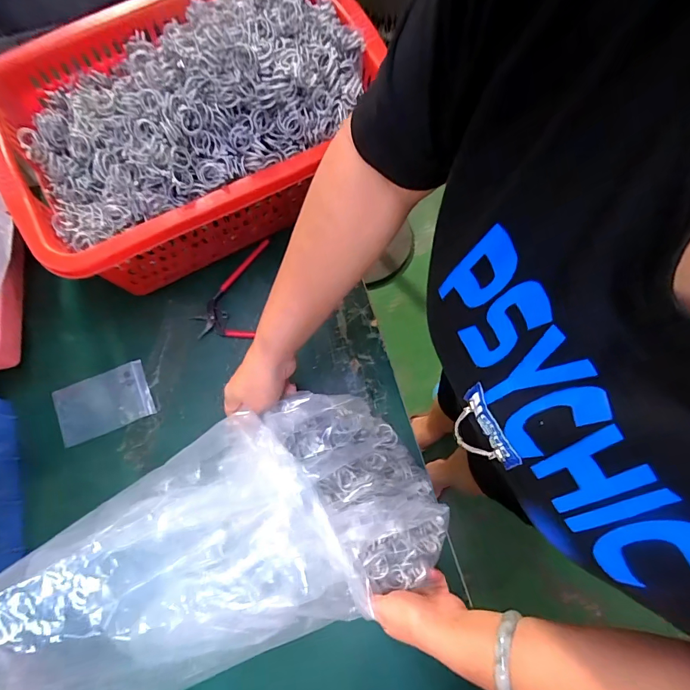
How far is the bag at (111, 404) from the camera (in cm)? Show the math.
Edges: (58, 423), (149, 387)
Real size ≈ 13.0 cm
Size in pixels = √((149 − 58)² + (423 − 387)²) = 98 px
Focal length ≈ 400 px
Distance = focal length × real size / size in pixels = 400 × 13.0 / 98 = 53.1 cm
